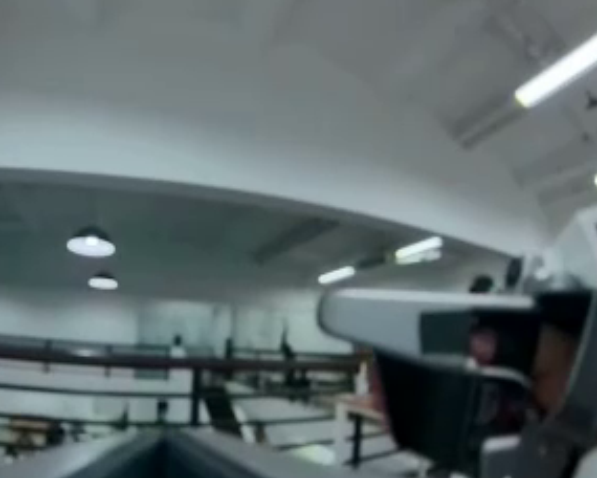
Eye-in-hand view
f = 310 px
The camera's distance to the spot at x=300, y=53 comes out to 3.05 metres.
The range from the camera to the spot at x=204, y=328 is 6.27 metres.
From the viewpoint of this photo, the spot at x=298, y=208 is 2.58 metres away.
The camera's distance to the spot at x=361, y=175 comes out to 2.94 metres.
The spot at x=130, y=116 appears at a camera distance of 1.93 metres.
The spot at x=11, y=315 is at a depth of 4.10 metres.
